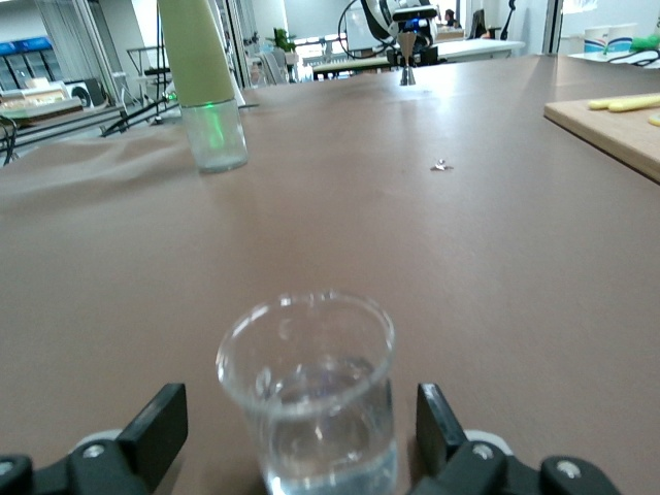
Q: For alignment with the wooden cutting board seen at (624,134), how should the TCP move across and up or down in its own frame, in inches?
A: right: 12.0 inches, then up: 5.8 inches
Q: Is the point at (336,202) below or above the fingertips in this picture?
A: above
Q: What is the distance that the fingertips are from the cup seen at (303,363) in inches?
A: 1.0 inches
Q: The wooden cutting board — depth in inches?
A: 15.5 inches
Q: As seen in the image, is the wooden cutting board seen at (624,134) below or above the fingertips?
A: above
